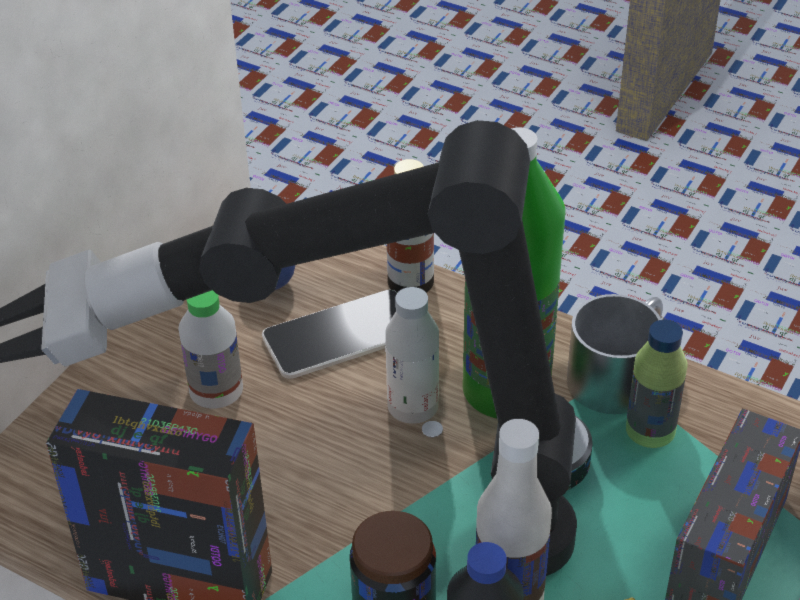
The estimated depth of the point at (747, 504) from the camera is 122 centimetres.
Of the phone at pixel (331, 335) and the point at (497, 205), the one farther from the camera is the phone at pixel (331, 335).
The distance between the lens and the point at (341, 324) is 151 centimetres.
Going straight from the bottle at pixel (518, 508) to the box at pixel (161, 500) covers 28 centimetres.
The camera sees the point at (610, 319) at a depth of 145 centimetres.
